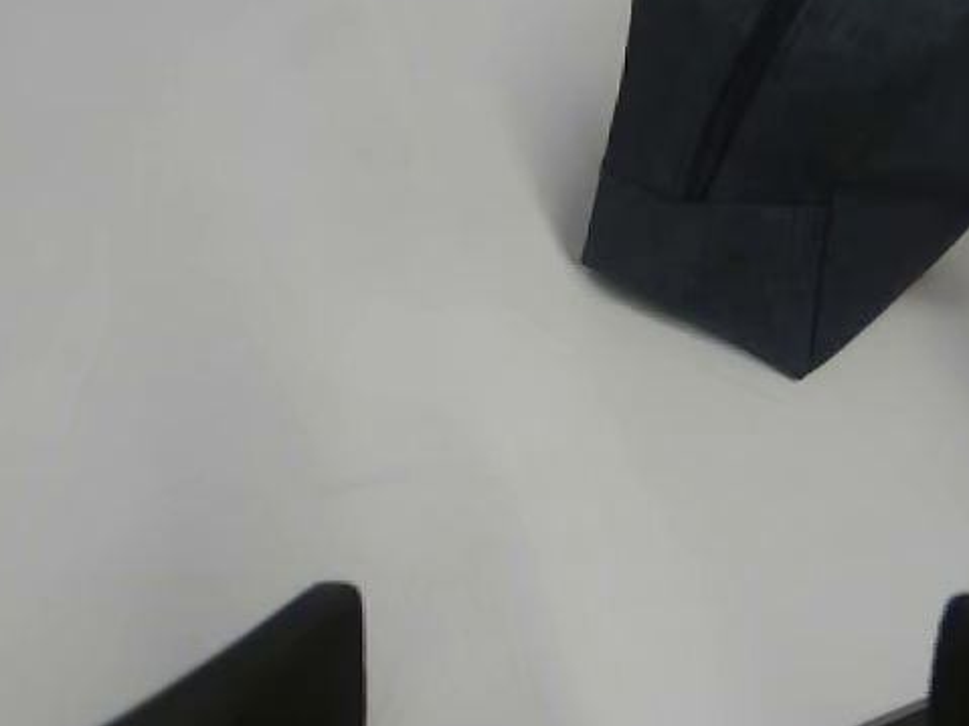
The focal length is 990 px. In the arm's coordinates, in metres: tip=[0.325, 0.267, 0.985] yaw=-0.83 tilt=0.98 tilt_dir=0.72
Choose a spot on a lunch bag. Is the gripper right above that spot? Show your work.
Lunch bag: pixel (834, 142)
Where the gripper would land: below the picture
Error right in the picture ≈ 0.066 m
Error up in the picture ≈ 0.209 m
Picture right, in the arm's axes = (cos(yaw), sin(yaw)) = (cos(-0.83), sin(-0.83)) = (0.675, -0.738)
Picture up, in the arm's axes = (-sin(yaw), cos(yaw)) = (0.738, 0.675)
Move = error right * picture right + error up * picture up = 0.066 * (0.675, -0.738) + 0.209 * (0.738, 0.675) = (0.199, 0.092) m
Goal = tip + move = (0.325, 0.267) + (0.199, 0.092) = (0.524, 0.359) m
Distance to move = sqrt(0.199^2 + 0.092^2) = 0.219 m
Lined up (within 0.02 m)? 0.219 >= 0.02, so no
